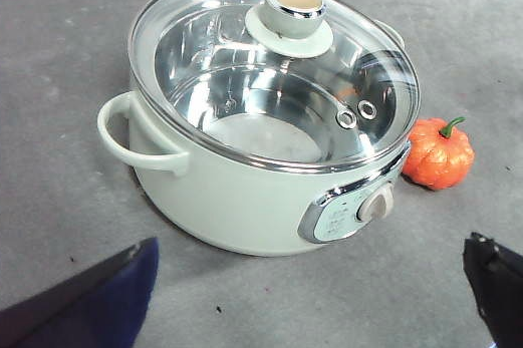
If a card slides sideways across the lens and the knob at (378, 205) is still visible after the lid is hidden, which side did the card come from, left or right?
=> left
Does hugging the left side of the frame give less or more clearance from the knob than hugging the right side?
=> more
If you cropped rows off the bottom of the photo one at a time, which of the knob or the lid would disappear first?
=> the knob
